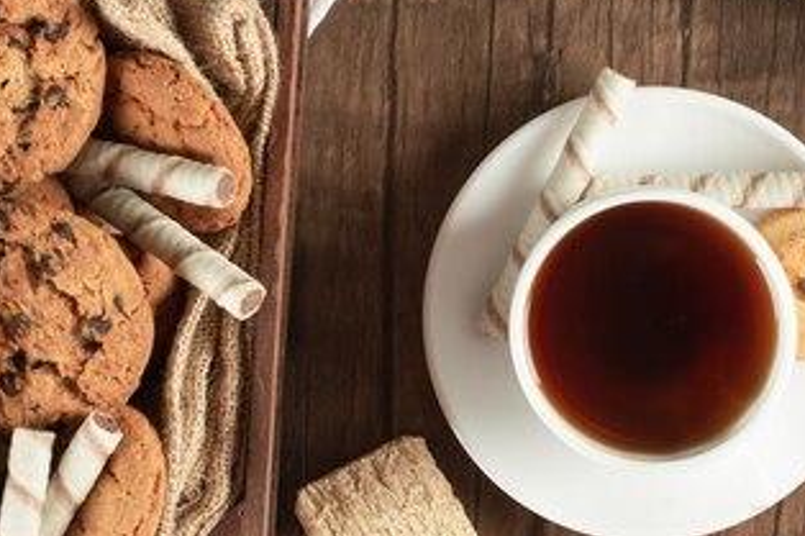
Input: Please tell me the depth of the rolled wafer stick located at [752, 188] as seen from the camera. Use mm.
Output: I'd estimate 768 mm.
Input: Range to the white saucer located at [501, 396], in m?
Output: I'd say 0.792 m.
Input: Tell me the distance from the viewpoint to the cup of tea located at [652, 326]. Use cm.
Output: It's roughly 78.9 cm from the lens.
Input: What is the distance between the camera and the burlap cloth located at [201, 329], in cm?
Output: Roughly 69.9 cm.
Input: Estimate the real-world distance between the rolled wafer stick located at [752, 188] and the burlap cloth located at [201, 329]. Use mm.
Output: Roughly 190 mm.
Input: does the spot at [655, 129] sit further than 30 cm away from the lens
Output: yes
